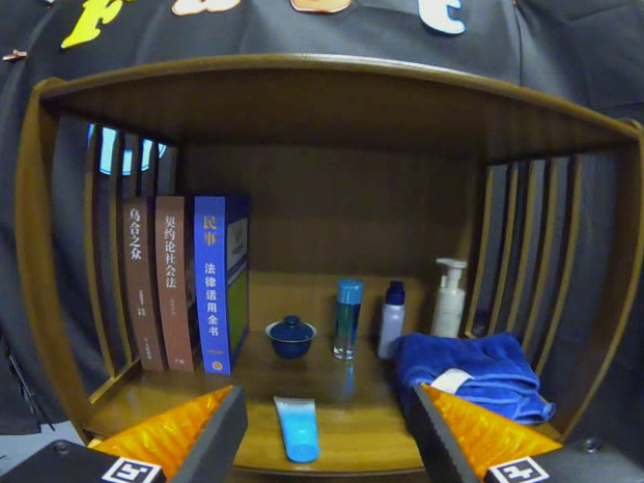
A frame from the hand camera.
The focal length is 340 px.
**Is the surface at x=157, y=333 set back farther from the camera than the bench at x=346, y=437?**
yes

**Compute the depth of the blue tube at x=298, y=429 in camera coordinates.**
Close to 281 millimeters.

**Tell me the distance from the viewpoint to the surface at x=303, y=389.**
That's 395 millimeters.

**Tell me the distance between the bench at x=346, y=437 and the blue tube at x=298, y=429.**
About 56 millimeters.

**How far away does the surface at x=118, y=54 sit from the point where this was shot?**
Around 776 millimeters.

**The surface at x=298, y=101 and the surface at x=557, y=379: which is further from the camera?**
The surface at x=557, y=379 is the more distant one.

